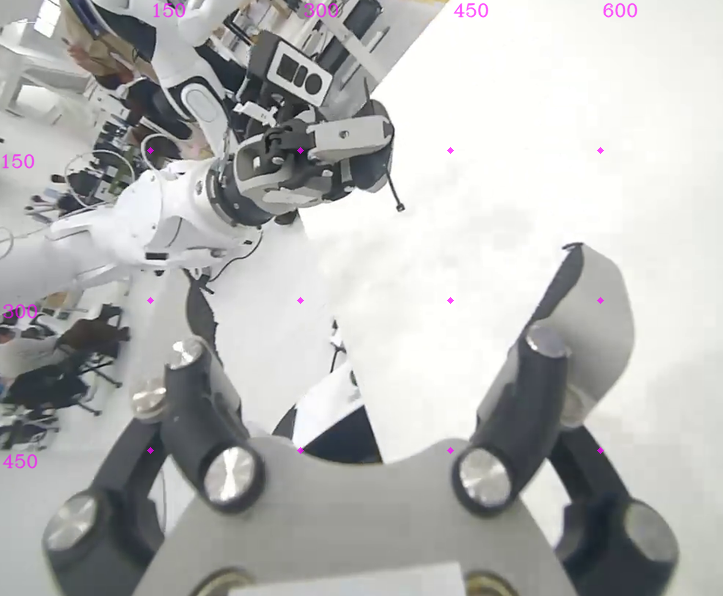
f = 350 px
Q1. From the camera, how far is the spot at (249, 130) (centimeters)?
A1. 24.4 cm.

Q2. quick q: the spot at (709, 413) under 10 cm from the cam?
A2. No.

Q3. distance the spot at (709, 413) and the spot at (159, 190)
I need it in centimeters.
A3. 42.3 cm.

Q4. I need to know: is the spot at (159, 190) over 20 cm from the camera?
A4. Yes.

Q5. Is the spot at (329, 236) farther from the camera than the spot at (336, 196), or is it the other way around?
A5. The spot at (329, 236).

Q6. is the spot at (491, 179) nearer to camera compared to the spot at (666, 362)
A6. No.

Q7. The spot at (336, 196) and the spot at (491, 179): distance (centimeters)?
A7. 18.0 cm.

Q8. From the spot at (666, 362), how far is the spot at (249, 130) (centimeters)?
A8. 33.1 cm.

